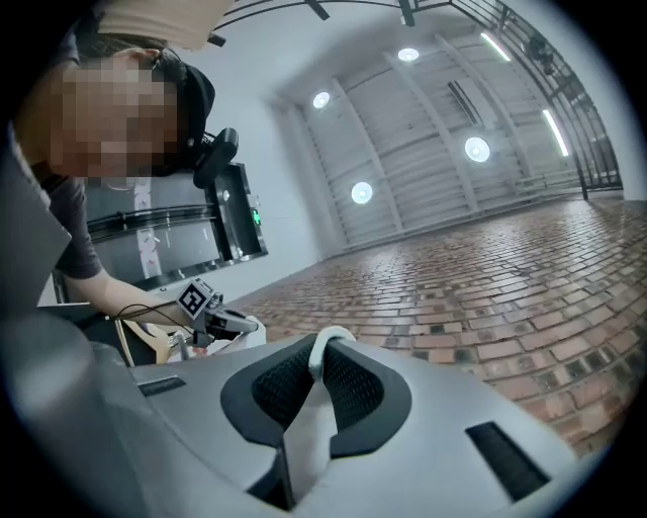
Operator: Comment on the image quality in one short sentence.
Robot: The image has strong fisheye distortion with dark corners, and a face is pixelated.
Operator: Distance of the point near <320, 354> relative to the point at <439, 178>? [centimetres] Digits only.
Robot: 450
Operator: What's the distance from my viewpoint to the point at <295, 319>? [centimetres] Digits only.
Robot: 85
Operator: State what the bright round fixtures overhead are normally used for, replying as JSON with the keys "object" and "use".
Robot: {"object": "ceiling lights", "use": "lighting up a room"}
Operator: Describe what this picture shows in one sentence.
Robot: A fisheye view past a grey gripper with black textured pads holding a pale strip-like item shows a person with a blurred-out face wearing headgear, in a white-walled room with a brick surface and ceiling lights.
